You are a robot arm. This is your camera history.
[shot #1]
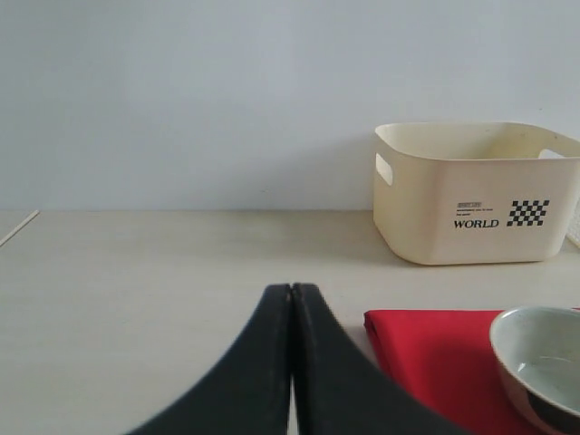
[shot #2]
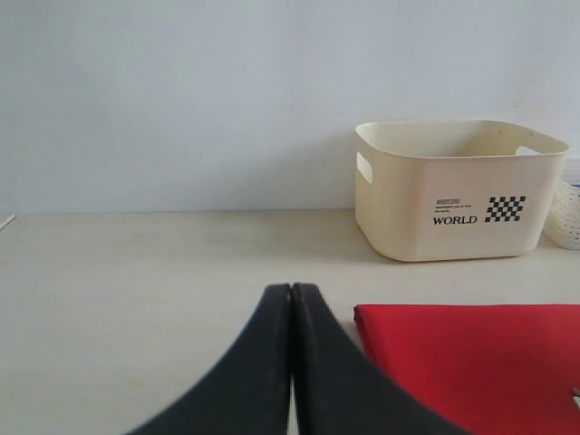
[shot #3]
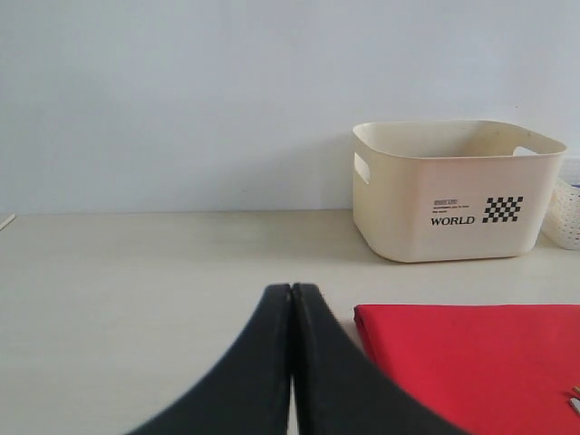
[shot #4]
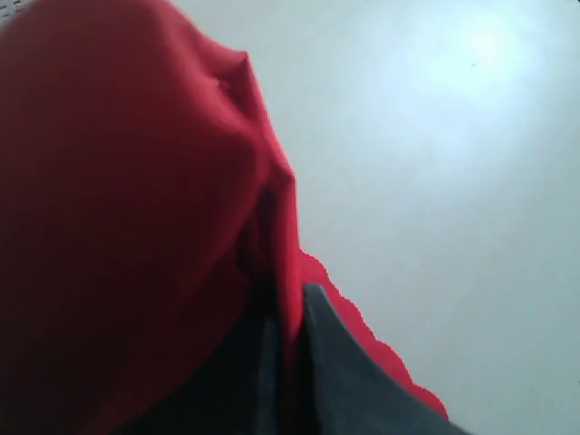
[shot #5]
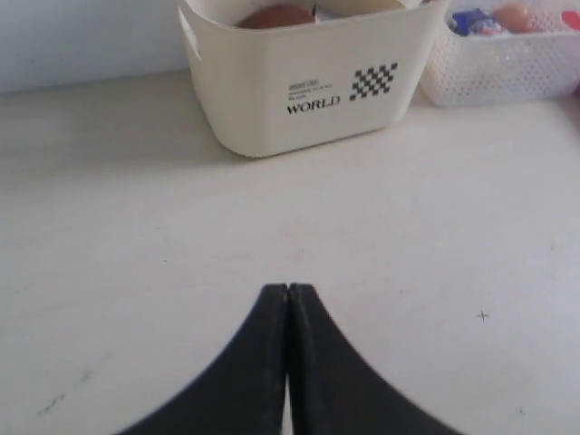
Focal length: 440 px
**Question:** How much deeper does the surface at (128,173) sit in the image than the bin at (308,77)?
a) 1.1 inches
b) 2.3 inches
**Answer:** b) 2.3 inches

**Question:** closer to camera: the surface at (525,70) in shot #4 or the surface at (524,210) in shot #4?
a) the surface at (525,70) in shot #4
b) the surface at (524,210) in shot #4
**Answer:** b) the surface at (524,210) in shot #4

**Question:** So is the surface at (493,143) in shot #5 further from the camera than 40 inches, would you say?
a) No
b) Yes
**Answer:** a) No

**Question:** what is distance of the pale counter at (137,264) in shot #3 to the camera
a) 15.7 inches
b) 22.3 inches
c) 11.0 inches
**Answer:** b) 22.3 inches

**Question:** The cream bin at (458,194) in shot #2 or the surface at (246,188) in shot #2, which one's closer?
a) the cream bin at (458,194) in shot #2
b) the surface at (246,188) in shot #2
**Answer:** a) the cream bin at (458,194) in shot #2

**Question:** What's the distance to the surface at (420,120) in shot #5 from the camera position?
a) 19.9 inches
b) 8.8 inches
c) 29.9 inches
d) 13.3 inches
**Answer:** a) 19.9 inches

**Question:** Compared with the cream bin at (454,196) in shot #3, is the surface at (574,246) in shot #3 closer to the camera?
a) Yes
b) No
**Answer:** b) No

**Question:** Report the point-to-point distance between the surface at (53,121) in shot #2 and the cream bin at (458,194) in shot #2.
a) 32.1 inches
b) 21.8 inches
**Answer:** b) 21.8 inches

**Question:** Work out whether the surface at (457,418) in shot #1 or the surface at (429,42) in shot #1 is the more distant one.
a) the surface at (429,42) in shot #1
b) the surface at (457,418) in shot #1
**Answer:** a) the surface at (429,42) in shot #1

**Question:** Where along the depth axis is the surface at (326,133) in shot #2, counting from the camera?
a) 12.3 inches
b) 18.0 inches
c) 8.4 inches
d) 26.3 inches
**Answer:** d) 26.3 inches

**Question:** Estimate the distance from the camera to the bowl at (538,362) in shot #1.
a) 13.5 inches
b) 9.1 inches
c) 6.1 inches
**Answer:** a) 13.5 inches

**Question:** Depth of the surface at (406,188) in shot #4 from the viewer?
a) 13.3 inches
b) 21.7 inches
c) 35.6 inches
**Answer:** a) 13.3 inches

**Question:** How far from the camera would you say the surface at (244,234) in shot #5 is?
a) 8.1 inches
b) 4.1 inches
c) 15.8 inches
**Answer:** c) 15.8 inches

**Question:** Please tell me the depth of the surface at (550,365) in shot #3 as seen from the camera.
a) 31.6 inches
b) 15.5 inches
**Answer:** b) 15.5 inches

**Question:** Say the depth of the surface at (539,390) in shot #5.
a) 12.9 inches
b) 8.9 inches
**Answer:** a) 12.9 inches

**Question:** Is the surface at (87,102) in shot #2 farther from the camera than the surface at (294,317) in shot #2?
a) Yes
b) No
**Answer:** a) Yes

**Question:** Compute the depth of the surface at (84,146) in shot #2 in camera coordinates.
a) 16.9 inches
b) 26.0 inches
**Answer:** b) 26.0 inches

